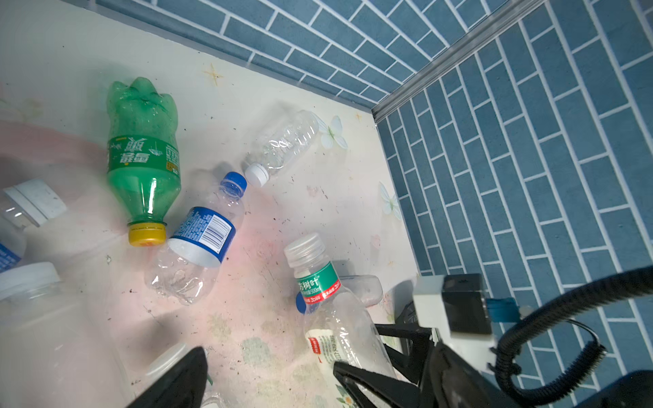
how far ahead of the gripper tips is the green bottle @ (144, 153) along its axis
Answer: The green bottle @ (144, 153) is 16.5cm ahead.
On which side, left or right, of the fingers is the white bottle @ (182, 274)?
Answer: My answer: left.
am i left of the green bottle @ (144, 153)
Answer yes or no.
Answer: no
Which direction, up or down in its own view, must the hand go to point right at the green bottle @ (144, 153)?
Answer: Direction: up.
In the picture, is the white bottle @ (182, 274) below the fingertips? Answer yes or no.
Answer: No.
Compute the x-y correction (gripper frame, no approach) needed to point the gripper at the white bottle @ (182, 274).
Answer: It's 14.0cm left and 6.5cm down.
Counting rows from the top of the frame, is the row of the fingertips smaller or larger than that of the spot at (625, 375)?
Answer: The row number is smaller for the fingertips.
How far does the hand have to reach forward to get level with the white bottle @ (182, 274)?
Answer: Looks like 13.4cm.
